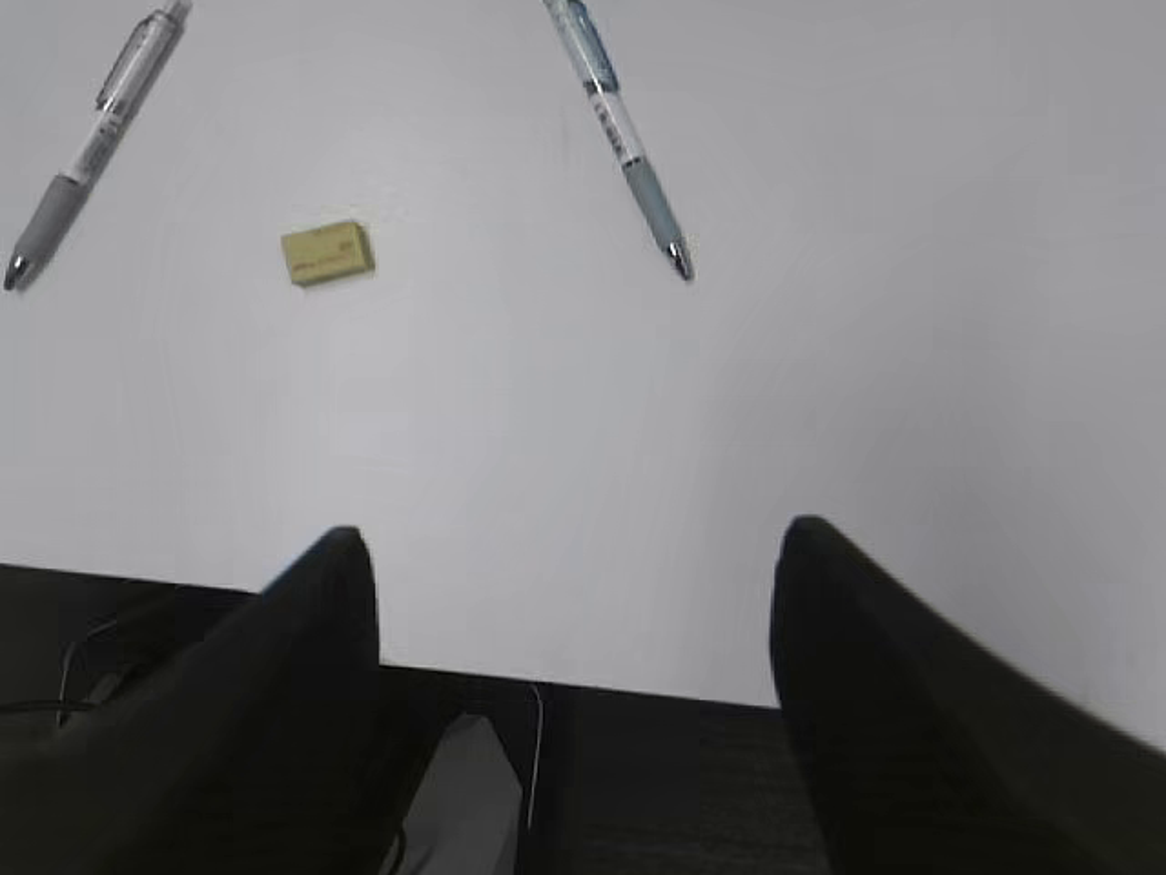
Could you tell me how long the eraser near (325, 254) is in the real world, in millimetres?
roughly 35 mm

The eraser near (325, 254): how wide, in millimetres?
roughly 21 mm

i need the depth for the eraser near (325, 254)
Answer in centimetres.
roughly 37.5 cm

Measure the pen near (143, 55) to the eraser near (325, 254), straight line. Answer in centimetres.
roughly 11.5 cm

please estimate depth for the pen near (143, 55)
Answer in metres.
roughly 0.381 m

